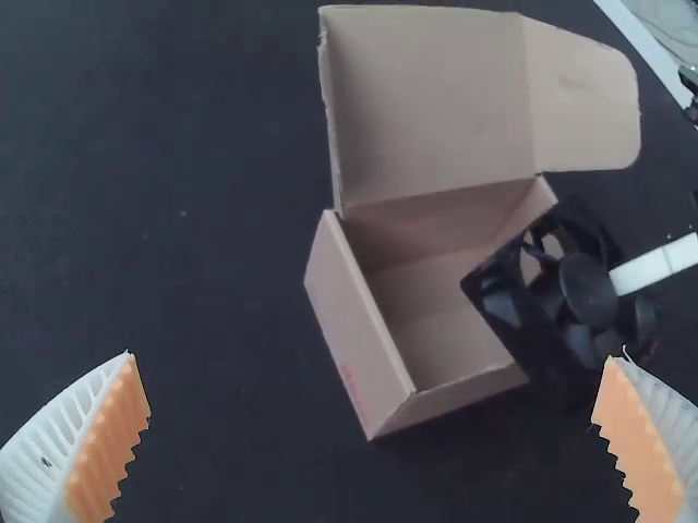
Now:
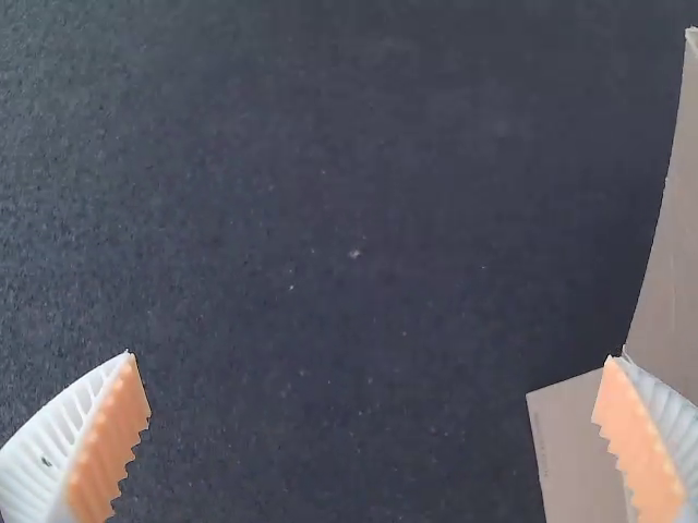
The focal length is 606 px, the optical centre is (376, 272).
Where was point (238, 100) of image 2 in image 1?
[105, 136]
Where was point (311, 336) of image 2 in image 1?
[158, 262]
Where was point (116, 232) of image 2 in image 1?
[34, 218]
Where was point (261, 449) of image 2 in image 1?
[131, 333]
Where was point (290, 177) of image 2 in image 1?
[139, 175]
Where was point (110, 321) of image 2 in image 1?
[33, 269]
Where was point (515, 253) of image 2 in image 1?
[286, 203]
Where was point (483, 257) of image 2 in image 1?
[265, 208]
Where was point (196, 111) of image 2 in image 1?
[80, 145]
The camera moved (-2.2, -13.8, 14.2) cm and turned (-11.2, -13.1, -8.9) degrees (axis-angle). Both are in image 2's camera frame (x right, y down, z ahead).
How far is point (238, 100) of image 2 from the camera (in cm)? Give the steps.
In image 1: (105, 136)
Lens distortion: too large to triangulate
Depth by eye ~ 32.1 cm
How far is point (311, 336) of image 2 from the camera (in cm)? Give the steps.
In image 1: (158, 262)
Lens distortion: too large to triangulate
Depth by eye ~ 28.6 cm
